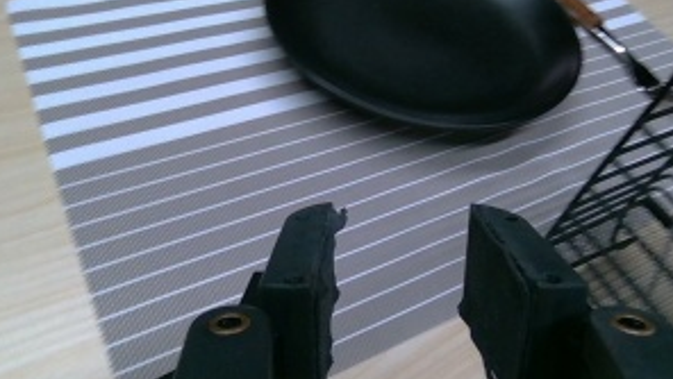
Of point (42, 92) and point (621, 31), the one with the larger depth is point (621, 31).
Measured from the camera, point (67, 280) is 21.8 cm away.
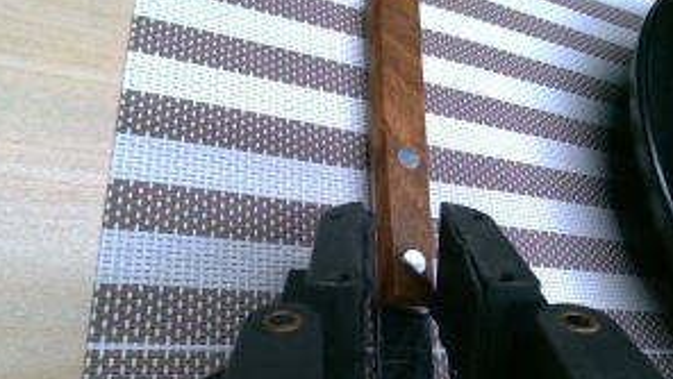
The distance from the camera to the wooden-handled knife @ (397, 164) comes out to 10.5 cm.
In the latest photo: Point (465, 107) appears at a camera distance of 15.2 cm.
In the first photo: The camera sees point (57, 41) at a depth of 31.0 cm.
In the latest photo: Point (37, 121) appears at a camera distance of 10.6 cm.
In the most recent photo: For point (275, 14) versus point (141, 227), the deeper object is point (275, 14).
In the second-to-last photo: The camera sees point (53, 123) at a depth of 27.0 cm.
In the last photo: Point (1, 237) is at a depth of 9.4 cm.
